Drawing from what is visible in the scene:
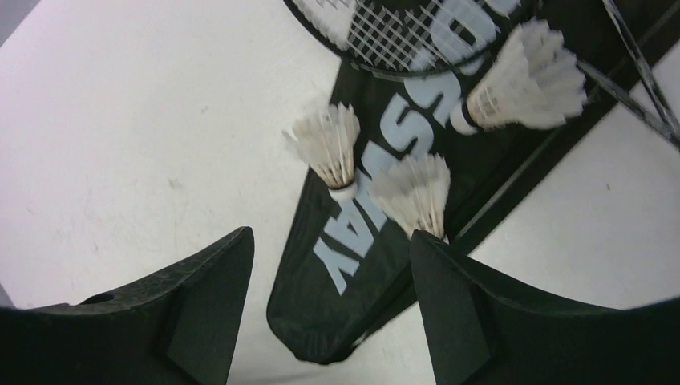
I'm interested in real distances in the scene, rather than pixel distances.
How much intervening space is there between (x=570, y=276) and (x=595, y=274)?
0.69 inches

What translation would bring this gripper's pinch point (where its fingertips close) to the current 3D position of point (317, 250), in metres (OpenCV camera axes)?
(-0.018, 0.042, 0.209)

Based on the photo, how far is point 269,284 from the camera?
1.312 feet

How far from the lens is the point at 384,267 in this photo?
336 mm

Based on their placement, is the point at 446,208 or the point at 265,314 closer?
the point at 446,208

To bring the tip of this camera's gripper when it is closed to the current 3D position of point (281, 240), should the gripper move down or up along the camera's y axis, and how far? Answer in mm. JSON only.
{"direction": "down", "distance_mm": 34}

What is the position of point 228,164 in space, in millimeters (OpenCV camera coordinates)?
(-118, -29, 374)

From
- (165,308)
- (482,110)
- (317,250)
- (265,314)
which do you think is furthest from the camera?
(265,314)

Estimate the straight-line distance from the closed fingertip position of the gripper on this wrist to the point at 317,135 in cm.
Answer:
16.0

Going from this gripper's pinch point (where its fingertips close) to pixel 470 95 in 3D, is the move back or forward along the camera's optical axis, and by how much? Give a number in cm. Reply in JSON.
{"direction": "forward", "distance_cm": 10.4}

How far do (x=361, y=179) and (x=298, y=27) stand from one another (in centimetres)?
14.6

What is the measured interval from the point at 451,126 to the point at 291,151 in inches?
5.95

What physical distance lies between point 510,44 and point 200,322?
0.730ft

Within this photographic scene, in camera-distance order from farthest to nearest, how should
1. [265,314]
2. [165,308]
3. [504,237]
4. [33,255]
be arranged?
[33,255]
[265,314]
[504,237]
[165,308]

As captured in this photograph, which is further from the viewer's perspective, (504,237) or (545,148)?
(504,237)

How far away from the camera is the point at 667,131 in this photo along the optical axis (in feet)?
0.731

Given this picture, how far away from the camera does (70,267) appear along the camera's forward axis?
0.525 meters

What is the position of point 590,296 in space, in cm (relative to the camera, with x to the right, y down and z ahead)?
(21.1, 8.7, 28.6)

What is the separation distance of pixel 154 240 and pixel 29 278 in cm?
31.8

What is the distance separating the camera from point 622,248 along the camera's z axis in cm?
26.9

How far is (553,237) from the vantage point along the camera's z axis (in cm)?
28.4

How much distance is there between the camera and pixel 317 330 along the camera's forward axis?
1.233 feet

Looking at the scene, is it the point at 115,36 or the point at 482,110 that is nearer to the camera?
the point at 482,110

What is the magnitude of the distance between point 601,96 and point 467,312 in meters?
0.244

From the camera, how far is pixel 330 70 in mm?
309

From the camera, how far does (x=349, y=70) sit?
30.1cm

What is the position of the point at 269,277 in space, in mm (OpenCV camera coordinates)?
(-77, 98, 397)
